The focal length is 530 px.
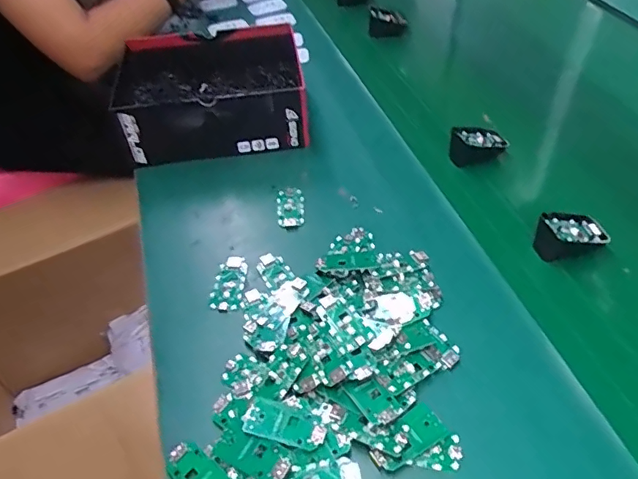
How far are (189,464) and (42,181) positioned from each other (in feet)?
3.191

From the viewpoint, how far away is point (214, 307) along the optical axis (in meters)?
0.525

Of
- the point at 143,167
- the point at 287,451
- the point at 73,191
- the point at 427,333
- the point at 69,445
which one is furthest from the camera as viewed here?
the point at 73,191

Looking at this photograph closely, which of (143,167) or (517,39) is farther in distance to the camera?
(517,39)

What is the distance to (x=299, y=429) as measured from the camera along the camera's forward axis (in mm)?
413

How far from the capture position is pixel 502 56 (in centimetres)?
150.4

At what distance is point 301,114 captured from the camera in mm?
681

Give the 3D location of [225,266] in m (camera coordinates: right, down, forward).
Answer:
(-0.099, 0.029, 0.558)

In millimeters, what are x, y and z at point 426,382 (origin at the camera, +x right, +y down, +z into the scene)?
(92, 123, 451)

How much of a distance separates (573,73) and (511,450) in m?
1.313

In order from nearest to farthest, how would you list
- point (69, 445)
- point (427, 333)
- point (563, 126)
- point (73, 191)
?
point (427, 333) → point (69, 445) → point (73, 191) → point (563, 126)

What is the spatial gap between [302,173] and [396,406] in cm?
33.3

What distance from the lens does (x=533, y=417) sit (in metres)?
0.424

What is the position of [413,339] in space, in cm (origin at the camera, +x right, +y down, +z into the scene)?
(8.5, 9.0, 47.6)

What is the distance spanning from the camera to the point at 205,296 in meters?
0.536

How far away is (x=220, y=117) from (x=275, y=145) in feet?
0.273

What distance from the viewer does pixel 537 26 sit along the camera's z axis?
4.684ft

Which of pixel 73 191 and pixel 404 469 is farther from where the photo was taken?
pixel 73 191

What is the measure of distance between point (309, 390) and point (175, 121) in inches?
15.50

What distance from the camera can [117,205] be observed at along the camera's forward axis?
3.663 ft

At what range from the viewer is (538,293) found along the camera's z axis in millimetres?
567

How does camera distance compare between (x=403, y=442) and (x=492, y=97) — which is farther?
(x=492, y=97)

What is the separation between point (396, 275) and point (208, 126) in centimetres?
32.7
